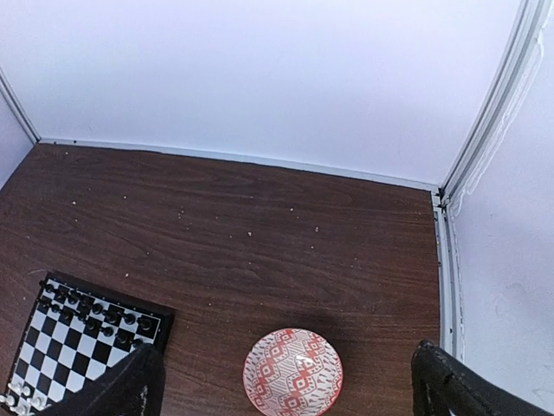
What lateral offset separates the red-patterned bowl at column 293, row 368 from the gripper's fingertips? Right: 0.013 m
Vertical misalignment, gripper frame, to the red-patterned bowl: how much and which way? Down: 0.244 m
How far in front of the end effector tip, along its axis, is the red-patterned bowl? 0.167 m
